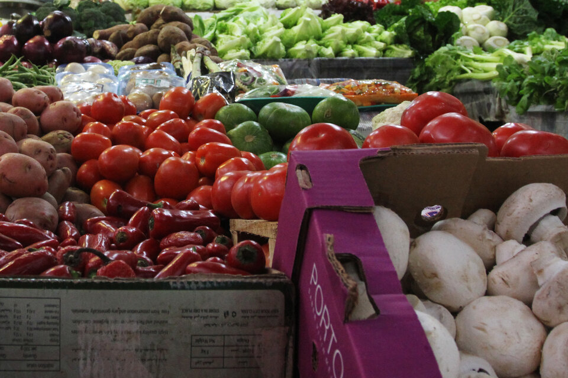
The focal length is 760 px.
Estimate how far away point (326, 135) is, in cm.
86.3
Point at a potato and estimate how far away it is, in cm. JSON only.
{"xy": [34, 212], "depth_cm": 92.2}
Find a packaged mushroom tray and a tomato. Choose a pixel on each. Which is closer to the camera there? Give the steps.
Packaged mushroom tray: at (86, 81), depth ~ 174.7 cm
Tomato: at (458, 132), depth ~ 79.0 cm
Compare the depths: 79.0 < 174.7
Closer to the camera: tomato
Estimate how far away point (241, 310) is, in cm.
63.3
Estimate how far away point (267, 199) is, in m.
0.836
